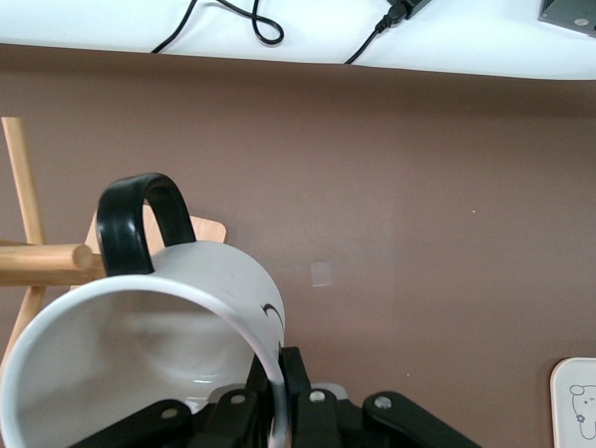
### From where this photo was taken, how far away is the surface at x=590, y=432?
46.2cm.

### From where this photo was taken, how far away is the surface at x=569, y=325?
48.5cm.

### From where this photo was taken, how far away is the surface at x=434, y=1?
56.3cm.

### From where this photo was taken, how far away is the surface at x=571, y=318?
48.7cm.

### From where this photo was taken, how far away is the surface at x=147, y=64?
51.6cm.

